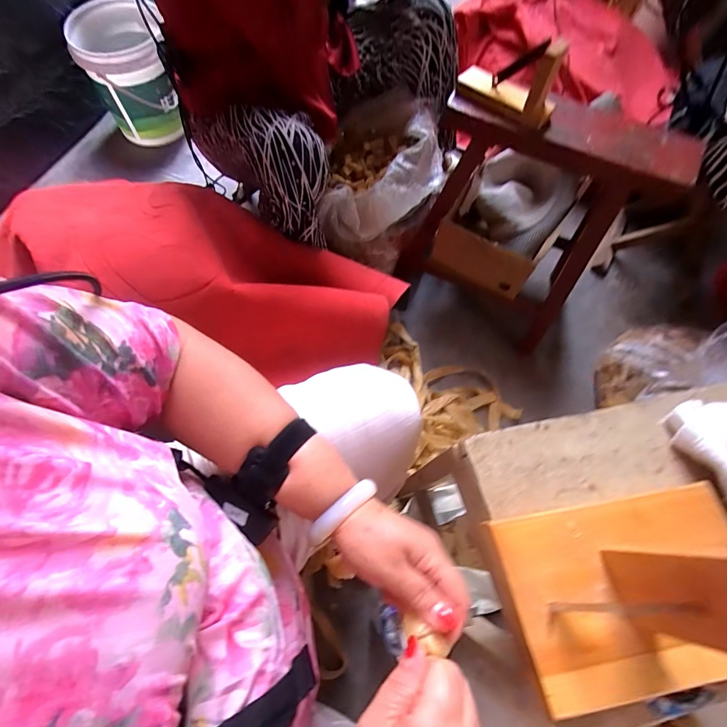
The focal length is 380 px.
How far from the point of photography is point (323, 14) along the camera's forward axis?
0.716 meters

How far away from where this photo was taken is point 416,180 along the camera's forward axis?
83.2cm

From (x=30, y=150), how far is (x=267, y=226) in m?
0.787

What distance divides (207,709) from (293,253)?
2.289 feet

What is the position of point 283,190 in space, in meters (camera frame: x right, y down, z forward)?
(-0.136, -0.281, 0.626)

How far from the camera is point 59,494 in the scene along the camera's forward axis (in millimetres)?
163

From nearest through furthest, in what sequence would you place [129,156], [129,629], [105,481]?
[129,629], [105,481], [129,156]

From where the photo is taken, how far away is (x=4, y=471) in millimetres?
149

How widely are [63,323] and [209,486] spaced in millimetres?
176

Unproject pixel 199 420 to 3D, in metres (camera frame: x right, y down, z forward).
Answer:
(-0.130, 0.045, 0.283)

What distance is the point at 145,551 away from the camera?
178 millimetres

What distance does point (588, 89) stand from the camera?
1.138 metres

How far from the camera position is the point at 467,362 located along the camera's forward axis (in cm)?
95.6

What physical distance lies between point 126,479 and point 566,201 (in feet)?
2.999

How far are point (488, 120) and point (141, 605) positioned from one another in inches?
31.67

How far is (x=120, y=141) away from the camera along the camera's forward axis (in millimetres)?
1104

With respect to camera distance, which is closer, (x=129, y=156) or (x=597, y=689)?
(x=597, y=689)

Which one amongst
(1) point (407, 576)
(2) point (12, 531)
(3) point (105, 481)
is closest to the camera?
(2) point (12, 531)

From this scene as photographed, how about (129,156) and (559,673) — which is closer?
(559,673)

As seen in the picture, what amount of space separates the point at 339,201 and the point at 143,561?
78.1cm

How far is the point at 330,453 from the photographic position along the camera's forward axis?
1.038 ft

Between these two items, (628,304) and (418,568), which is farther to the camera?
(628,304)

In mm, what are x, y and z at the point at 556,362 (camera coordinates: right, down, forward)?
(426, 3, 893)
